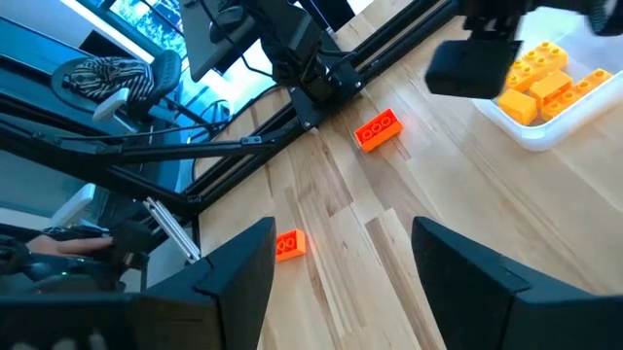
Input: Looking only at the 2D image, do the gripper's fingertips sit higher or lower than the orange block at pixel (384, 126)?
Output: In the 2D image, the gripper's fingertips appear lower than the orange block at pixel (384, 126).
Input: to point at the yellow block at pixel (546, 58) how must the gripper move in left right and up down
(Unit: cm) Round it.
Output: Jog 25 cm right and 6 cm up.
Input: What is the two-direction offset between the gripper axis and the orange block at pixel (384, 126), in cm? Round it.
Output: Aligning the claw with the orange block at pixel (384, 126) in the end effector's frame takes 8 cm right and 4 cm down.
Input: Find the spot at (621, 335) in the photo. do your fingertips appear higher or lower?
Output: In the photo, the fingertips appear higher than the spot at (621, 335).
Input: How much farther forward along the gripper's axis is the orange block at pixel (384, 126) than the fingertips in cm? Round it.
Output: The orange block at pixel (384, 126) is 36 cm ahead.
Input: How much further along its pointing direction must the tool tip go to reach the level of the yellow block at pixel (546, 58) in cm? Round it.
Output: Estimated 29 cm.
